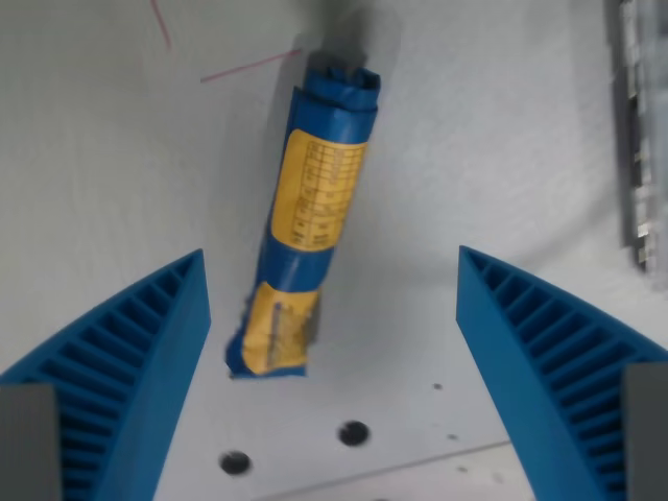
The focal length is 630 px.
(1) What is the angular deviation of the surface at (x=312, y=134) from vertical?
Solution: 56 deg
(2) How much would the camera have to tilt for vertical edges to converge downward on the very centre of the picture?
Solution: 26 deg
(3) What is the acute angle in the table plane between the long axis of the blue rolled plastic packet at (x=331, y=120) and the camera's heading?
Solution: 16 deg
